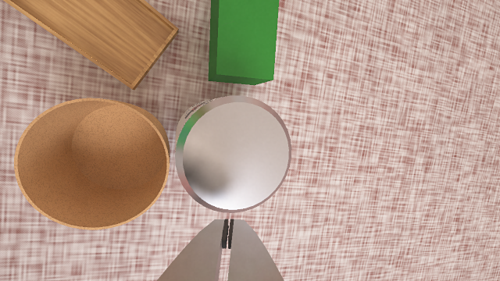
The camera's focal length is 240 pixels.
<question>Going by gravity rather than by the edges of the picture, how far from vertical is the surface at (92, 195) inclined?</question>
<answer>approx. 2°</answer>
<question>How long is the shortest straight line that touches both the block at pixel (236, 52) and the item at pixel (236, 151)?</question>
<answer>approx. 0.7 inches</answer>
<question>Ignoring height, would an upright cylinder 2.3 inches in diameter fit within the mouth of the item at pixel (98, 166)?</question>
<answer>yes</answer>
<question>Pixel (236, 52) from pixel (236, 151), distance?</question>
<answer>approx. 3.6 inches</answer>
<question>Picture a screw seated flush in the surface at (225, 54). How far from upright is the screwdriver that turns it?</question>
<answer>approx. 0°</answer>
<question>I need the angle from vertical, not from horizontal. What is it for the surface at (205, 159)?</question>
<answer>approx. 90°</answer>
